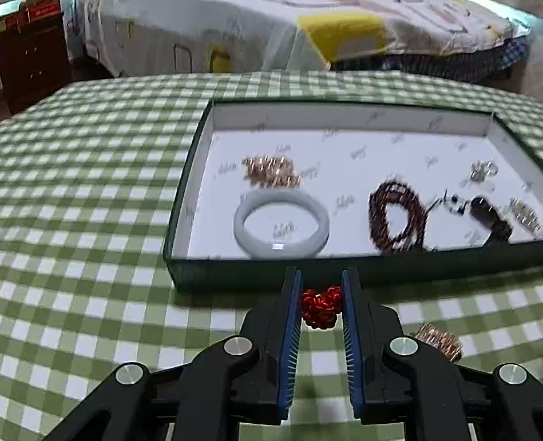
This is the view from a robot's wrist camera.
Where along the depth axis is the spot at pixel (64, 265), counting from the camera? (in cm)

~23.2 centimeters.

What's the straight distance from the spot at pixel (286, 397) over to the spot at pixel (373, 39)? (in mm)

~691 millimeters.

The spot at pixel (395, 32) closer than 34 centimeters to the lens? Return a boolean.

False

